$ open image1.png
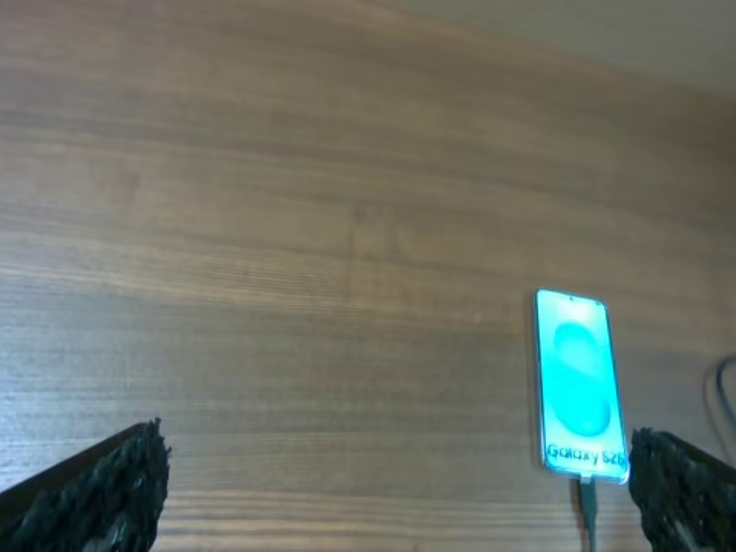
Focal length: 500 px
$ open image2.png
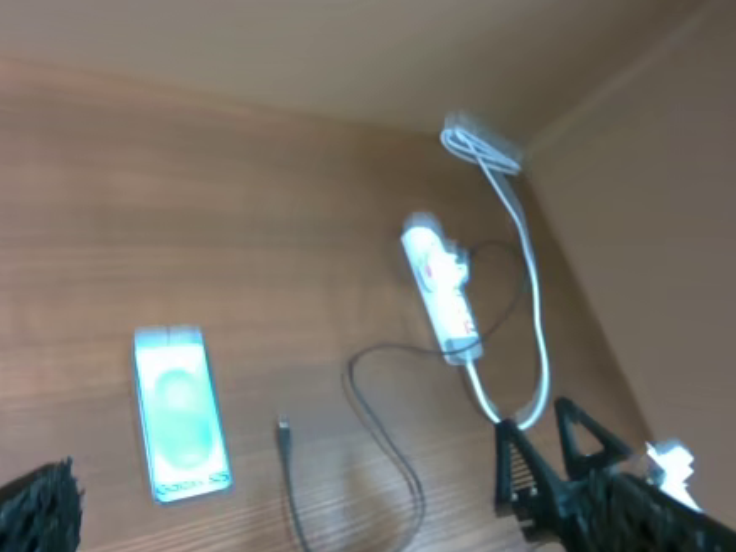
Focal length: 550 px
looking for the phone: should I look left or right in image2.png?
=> left
